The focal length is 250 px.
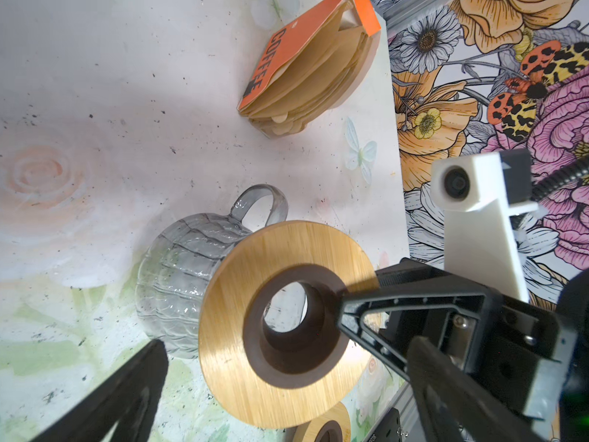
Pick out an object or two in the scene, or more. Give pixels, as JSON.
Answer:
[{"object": "wooden ring", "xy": [234, 344]}]

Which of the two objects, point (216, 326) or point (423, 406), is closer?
point (423, 406)

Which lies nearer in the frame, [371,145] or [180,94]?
[180,94]

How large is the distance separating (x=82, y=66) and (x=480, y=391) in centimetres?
27.4

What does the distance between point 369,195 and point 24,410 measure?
44.8 cm

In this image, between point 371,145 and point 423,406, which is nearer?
point 423,406

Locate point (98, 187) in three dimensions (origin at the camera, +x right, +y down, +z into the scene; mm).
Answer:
(-144, -23, 179)

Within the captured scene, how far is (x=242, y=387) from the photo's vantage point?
0.399 ft

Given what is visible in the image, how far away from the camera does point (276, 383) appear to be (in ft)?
0.419

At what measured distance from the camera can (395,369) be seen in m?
0.137

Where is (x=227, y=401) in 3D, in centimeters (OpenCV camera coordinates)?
(-3.2, 7.9, 11.9)

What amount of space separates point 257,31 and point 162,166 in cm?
19.7

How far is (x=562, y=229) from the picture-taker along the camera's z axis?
1.465 ft

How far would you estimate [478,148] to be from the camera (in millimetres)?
512

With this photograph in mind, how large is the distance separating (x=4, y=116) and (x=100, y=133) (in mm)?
48

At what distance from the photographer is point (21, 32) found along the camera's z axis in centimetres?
15.3

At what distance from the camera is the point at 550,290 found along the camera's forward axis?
467 millimetres

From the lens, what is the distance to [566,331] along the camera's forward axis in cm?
12.2
